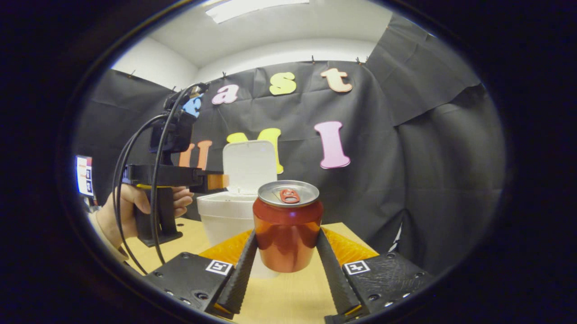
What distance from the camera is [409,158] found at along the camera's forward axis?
0.599 meters

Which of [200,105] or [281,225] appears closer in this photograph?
[281,225]

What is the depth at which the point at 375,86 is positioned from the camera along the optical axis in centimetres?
71.2

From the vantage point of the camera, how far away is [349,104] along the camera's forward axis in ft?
2.491

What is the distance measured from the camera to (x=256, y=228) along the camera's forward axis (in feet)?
0.375

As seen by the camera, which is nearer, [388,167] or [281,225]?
[281,225]

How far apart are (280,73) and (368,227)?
53.30 inches

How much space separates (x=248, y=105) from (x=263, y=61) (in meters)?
0.641

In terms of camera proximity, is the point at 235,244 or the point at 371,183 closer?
the point at 235,244

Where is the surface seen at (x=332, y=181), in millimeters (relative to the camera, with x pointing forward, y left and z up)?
(761, -228, -91)

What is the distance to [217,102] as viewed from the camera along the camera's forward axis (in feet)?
2.985

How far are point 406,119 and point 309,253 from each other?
868 mm

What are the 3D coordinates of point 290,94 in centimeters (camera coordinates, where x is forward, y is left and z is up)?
(86.3, -0.5, 55.9)

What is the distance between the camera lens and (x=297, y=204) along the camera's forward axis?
0.331 ft

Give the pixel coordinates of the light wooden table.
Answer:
(288,292)

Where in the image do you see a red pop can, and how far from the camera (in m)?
(287,225), 0.097 m

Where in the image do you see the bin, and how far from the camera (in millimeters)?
[223, 216], 287 millimeters

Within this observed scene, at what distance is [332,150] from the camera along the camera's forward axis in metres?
0.755

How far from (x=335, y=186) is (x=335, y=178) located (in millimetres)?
51

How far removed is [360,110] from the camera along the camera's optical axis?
0.744 meters
